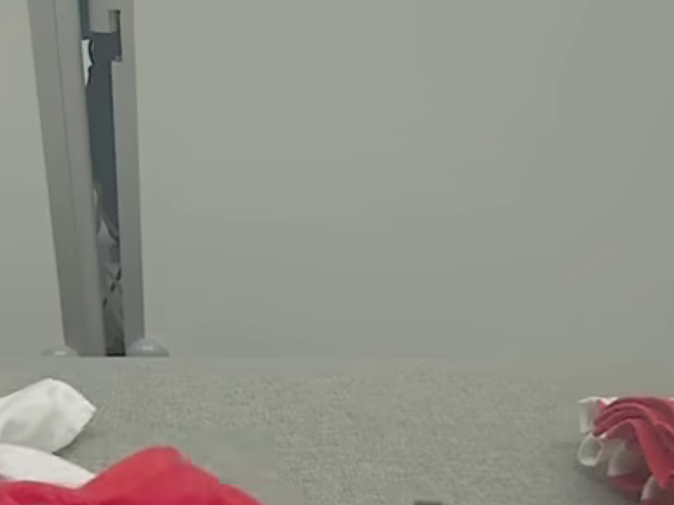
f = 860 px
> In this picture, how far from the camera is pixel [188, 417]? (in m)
Approximately 0.394 m.
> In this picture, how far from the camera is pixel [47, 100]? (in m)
Approximately 0.692 m.
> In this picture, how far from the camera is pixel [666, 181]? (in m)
Approximately 0.789 m.
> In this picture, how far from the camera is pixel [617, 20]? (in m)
Approximately 0.749 m.
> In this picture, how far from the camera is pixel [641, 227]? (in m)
Approximately 0.797 m.
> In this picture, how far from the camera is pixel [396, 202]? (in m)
Approximately 0.760 m.
